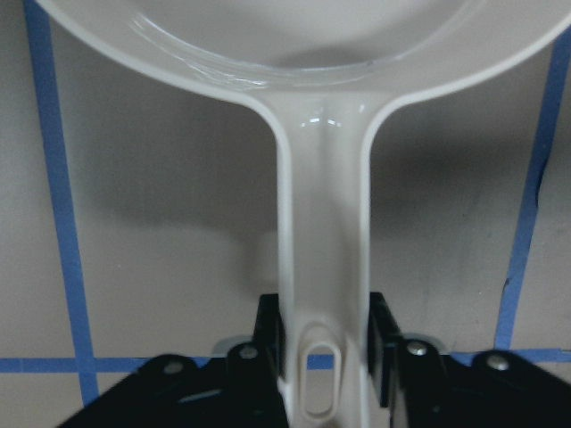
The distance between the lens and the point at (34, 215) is 0.20 m.
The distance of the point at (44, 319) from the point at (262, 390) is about 0.18 m.
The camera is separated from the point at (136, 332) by 0.23 m.
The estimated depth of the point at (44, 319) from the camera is 0.22 m.
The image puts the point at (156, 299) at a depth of 0.22 m.
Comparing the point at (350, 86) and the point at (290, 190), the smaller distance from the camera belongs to the point at (290, 190).
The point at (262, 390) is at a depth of 0.09 m.
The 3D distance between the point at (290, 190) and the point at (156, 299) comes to 0.12 m.
